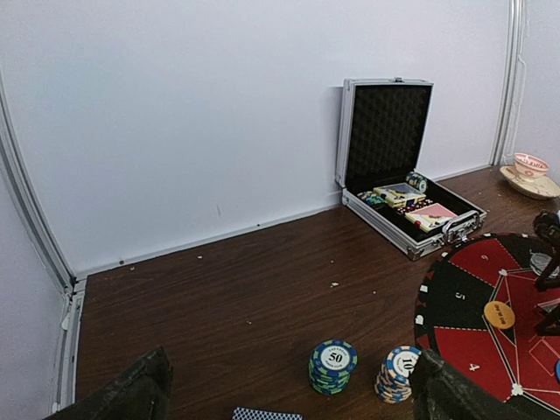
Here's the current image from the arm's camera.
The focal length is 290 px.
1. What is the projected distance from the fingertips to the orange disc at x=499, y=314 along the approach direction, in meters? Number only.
0.170
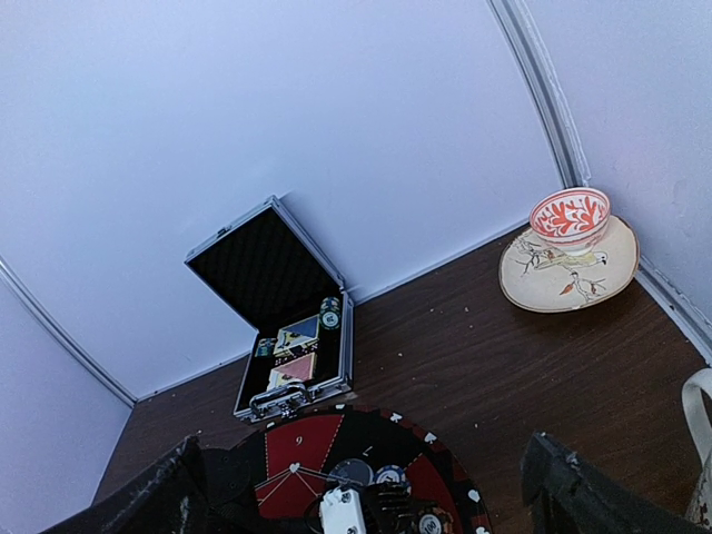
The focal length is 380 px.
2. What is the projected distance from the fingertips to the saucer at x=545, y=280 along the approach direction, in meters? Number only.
0.349
